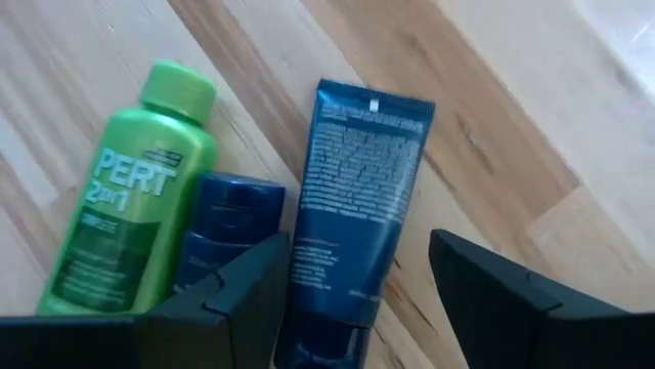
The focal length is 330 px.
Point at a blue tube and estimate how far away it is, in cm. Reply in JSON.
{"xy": [348, 195], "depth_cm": 11.0}
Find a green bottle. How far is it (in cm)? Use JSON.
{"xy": [133, 200], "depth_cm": 10.1}
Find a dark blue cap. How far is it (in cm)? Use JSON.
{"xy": [230, 221], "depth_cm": 9.9}
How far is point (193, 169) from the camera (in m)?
0.11
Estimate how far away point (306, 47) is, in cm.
13.1
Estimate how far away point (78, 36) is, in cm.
13.2
